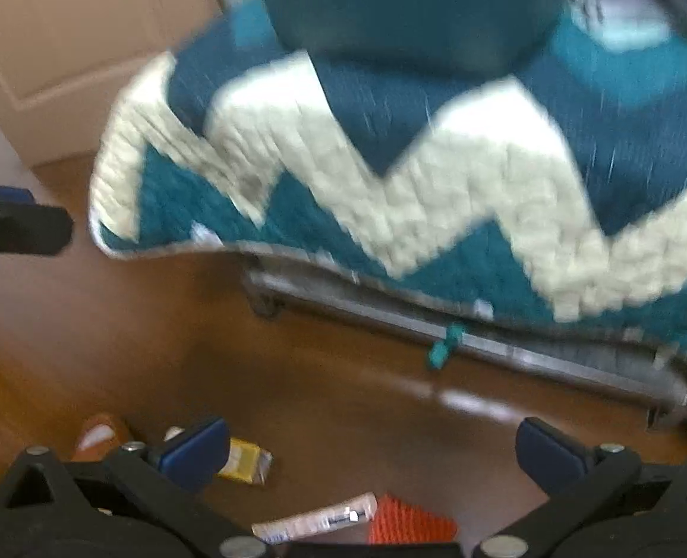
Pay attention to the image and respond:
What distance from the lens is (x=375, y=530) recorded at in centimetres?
44.1

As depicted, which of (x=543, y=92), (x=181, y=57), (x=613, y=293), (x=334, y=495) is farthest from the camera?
(x=334, y=495)

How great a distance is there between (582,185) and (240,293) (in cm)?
53.0

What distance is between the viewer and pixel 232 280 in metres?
0.673

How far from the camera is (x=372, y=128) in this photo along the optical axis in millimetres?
254

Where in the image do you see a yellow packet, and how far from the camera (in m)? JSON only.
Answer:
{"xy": [247, 460], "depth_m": 0.472}

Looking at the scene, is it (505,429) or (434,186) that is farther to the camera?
(505,429)

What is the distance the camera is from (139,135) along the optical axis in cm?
33.5

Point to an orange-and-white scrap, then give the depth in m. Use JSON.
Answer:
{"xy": [100, 437], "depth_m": 0.515}

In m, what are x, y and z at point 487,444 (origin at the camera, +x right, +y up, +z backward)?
(0.168, -0.194, -0.477)

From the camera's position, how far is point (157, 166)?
0.359 metres

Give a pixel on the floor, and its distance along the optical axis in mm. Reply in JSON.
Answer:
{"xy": [87, 330], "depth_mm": 684}

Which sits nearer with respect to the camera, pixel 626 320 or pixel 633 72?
pixel 633 72

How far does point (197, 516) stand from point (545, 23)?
1.068ft

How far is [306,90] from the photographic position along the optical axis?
0.266 m

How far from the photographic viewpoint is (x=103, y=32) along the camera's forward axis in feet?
2.320

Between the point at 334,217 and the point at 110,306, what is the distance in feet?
1.831

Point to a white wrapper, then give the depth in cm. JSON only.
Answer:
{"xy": [318, 520], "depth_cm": 45.7}

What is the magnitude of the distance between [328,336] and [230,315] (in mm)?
156

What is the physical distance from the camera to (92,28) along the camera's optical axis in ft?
2.282

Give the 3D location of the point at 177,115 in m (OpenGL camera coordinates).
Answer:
(-0.127, 0.125, -0.306)
